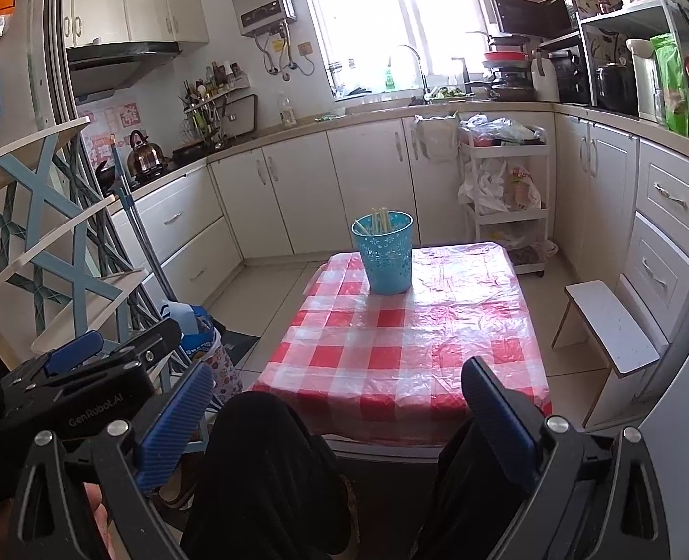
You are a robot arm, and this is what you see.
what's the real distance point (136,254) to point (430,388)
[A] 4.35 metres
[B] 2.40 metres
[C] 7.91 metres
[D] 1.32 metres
[D]
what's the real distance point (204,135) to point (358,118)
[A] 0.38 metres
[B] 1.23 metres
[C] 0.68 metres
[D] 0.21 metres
[B]
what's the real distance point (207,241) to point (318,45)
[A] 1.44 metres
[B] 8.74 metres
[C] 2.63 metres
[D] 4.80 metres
[A]
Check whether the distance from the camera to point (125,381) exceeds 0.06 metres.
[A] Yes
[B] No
[A]
